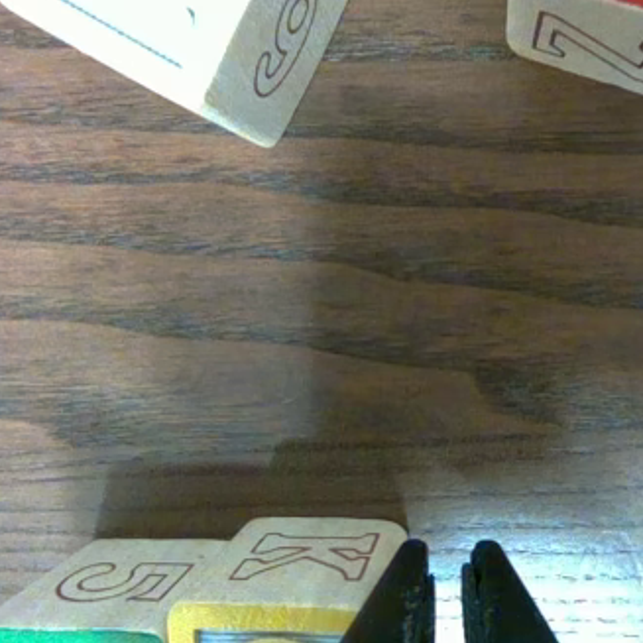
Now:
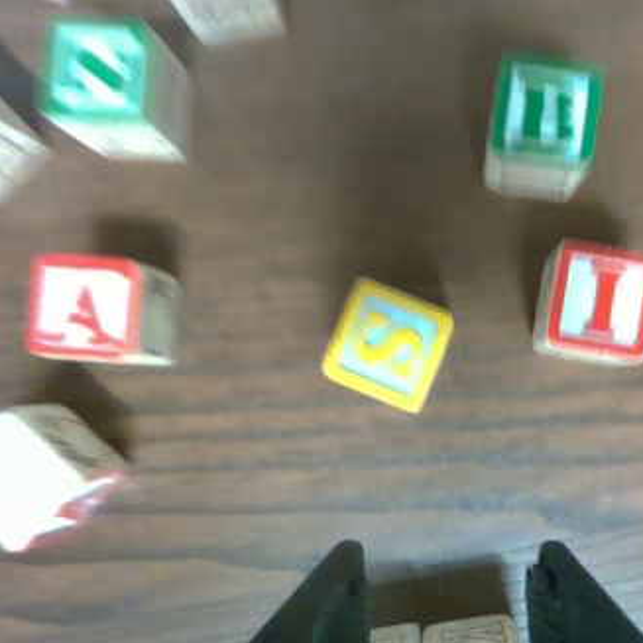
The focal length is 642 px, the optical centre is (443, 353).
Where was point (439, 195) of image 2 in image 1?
out of view
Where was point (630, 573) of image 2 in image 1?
[632, 513]
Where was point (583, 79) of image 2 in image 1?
out of view
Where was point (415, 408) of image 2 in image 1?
[193, 94]
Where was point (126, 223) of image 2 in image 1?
out of view
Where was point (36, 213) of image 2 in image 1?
out of view
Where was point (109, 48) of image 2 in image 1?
out of view
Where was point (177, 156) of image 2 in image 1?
out of view
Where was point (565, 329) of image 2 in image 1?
out of view
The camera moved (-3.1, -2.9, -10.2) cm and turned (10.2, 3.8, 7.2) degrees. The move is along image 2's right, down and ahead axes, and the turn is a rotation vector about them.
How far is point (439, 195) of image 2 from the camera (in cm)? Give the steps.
Same point in image 1: out of view, so can't triangulate
Estimated depth ≈ 21.4 cm
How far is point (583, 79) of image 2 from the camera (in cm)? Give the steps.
Same point in image 1: out of view, so can't triangulate
Estimated depth ≈ 18.5 cm
